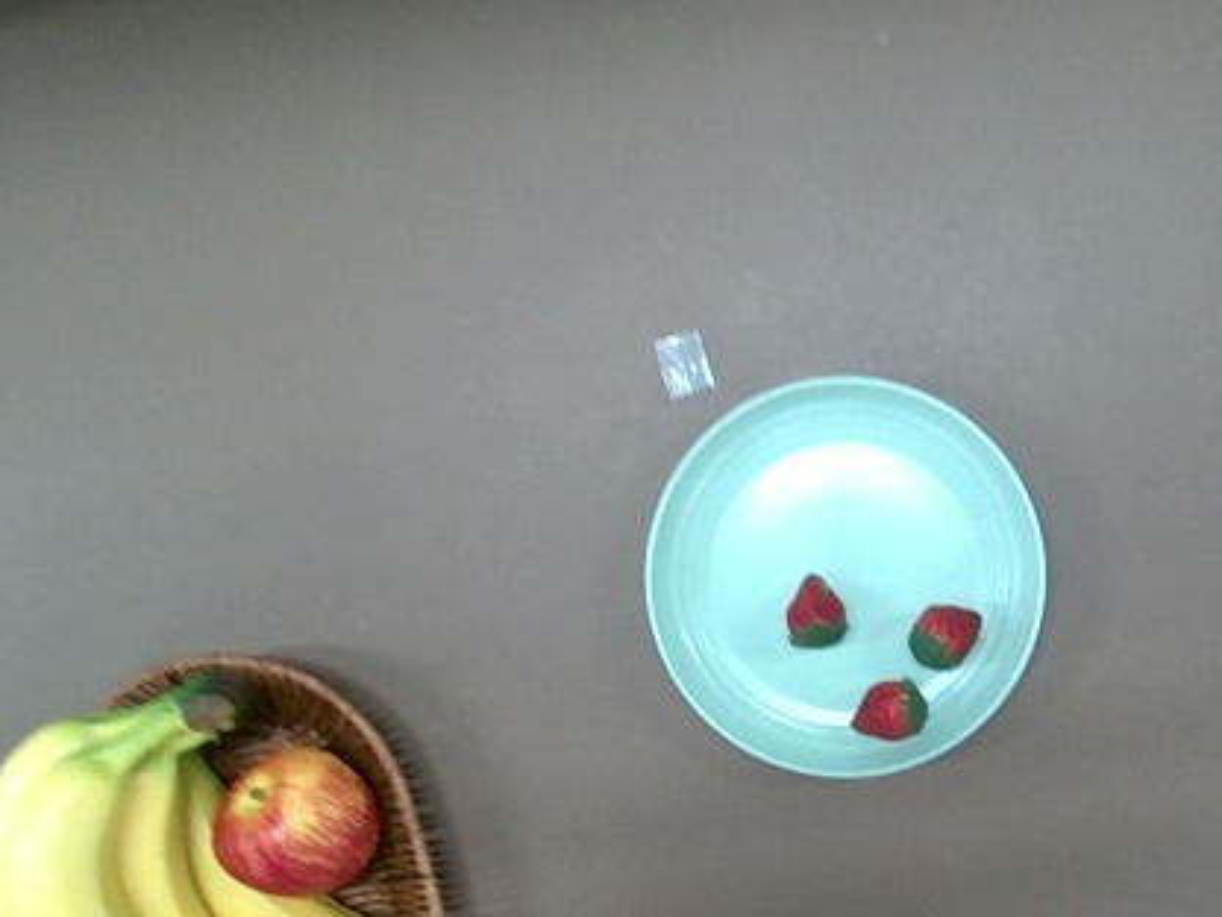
> If this shot were printed on clear film and looked at from the front, would the red-yellow apple at [298, 821] appear on the left or right of the small scrap at [685, 360]?
left
> In image coordinates where x increases rightward, what sign, positive or negative, does the horizontal displacement from the small scrap at [685, 360] to the red-yellow apple at [298, 821] have?
negative
> If a waterline drawn on the image rose steadily from its bottom edge, which of the red-yellow apple at [298, 821] or the small scrap at [685, 360] would it reach first?
the red-yellow apple
